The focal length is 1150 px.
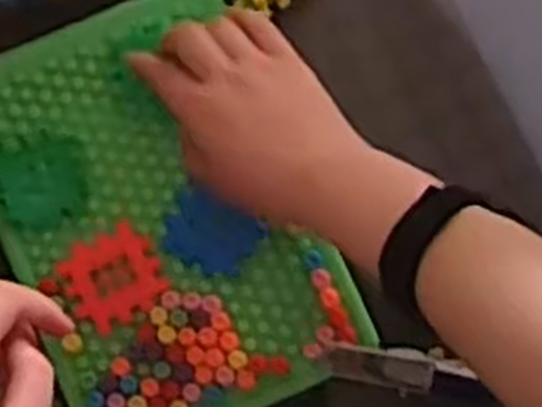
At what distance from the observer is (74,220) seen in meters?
0.653

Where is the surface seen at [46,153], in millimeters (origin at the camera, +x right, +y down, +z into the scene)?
(-126, -28, 654)

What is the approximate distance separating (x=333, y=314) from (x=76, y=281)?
0.475ft

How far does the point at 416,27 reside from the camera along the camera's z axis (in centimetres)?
69.4

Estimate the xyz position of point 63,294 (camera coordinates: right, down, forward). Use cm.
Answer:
(-11.6, 5.1, 64.7)

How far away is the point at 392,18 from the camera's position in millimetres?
696

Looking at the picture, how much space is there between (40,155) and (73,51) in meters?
0.066

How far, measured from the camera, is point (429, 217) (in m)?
0.517

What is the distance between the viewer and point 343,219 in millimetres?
545

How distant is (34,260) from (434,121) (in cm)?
24.4

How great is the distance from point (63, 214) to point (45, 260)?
1.16 inches

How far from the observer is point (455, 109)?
2.227 ft

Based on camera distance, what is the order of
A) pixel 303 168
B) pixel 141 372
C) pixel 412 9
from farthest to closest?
pixel 412 9 > pixel 141 372 > pixel 303 168

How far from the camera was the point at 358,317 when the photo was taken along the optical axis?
63.0cm

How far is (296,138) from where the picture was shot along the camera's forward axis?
57.5cm

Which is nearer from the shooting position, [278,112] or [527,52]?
[278,112]

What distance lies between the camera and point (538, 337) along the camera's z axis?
0.447m

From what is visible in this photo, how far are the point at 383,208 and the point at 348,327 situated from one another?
0.366 ft

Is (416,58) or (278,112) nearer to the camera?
(278,112)

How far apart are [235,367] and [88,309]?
0.089 m

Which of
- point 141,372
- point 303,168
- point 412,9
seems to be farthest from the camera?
point 412,9

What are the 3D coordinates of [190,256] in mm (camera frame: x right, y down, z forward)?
(-45, 30, 647)
